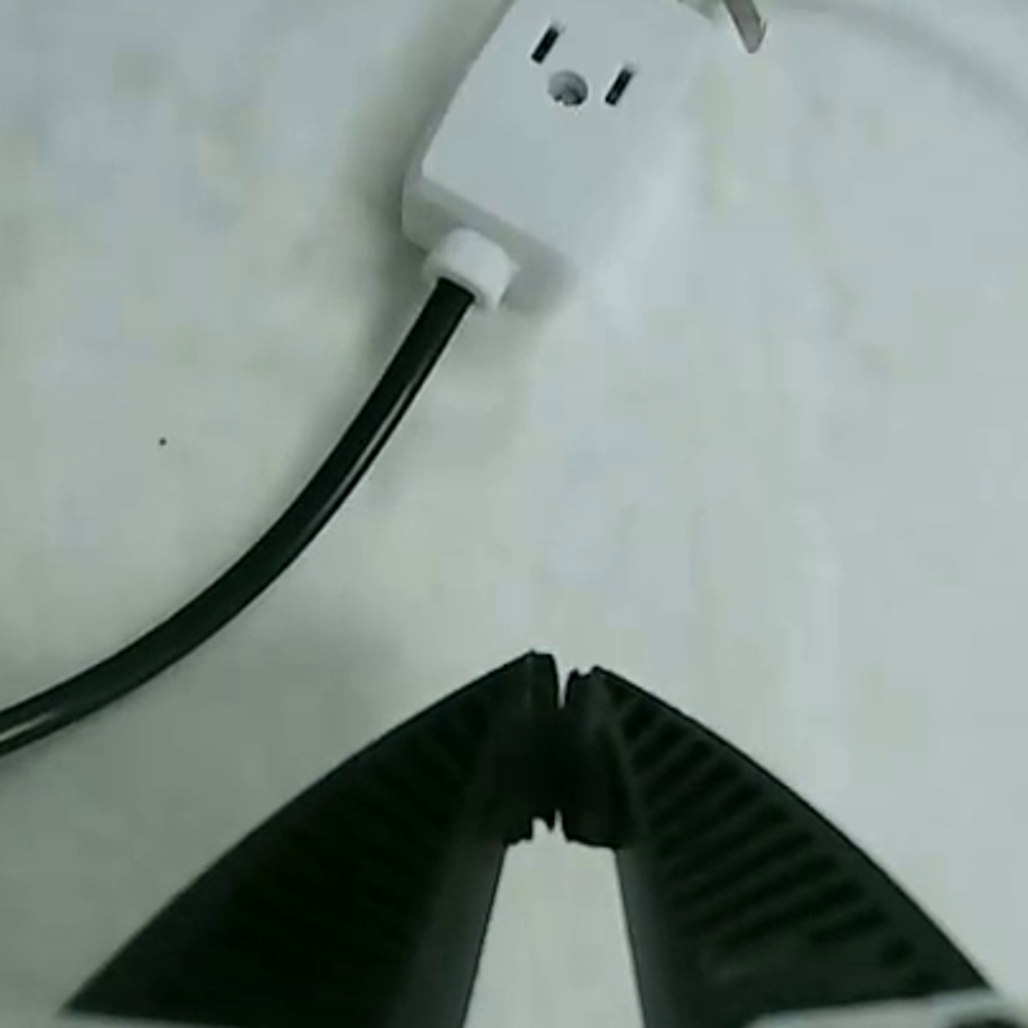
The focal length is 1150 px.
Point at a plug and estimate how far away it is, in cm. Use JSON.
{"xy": [530, 174], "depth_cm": 15.5}
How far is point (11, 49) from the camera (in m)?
0.162
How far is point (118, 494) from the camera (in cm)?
15.1
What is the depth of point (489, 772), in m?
0.112
